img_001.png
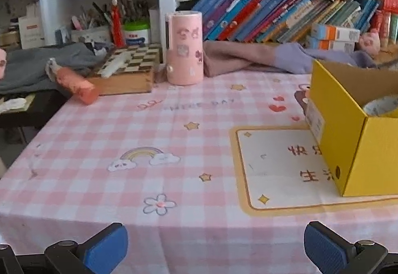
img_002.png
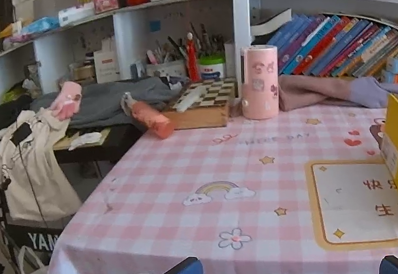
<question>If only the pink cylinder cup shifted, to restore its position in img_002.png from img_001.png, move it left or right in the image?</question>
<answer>Right</answer>
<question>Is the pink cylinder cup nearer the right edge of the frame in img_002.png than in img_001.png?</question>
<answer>Yes</answer>
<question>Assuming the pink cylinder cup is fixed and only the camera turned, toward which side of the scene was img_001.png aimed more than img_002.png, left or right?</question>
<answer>Right</answer>
